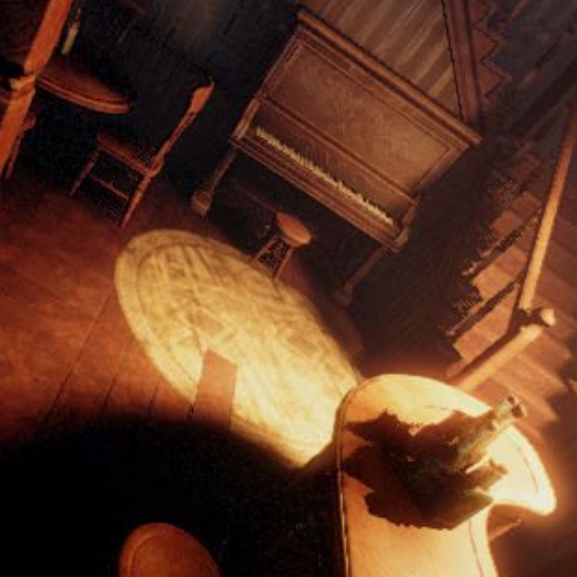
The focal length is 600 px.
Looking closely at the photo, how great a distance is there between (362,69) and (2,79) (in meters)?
3.73

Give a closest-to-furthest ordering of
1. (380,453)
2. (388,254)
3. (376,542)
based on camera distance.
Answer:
(376,542), (380,453), (388,254)

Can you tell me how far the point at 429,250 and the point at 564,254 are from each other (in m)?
1.17

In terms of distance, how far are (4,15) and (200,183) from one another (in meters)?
3.63

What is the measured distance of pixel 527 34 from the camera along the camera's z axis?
7325 mm

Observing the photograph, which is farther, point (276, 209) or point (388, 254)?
point (388, 254)

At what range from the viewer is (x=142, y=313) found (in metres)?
3.86

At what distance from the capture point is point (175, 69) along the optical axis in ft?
19.9

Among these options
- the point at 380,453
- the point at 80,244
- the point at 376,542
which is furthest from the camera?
the point at 80,244

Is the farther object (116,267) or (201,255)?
(201,255)

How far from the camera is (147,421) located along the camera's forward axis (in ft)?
10.4

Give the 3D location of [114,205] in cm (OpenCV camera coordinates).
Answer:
(-145, -68, 477)

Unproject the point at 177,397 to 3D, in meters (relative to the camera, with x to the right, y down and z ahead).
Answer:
(-0.68, 0.66, 3.49)

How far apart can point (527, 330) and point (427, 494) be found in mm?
2473

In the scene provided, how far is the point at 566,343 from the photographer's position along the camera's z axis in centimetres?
612

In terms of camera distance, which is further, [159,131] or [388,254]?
[388,254]

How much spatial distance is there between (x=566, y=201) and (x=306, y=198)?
2.53 metres

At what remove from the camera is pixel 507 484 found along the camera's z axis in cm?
300

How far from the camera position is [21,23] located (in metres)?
2.42

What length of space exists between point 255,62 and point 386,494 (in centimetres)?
491

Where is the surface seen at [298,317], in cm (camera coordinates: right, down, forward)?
(4, 26, 529)

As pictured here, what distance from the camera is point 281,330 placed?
4.92 metres

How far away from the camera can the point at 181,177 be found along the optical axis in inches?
240
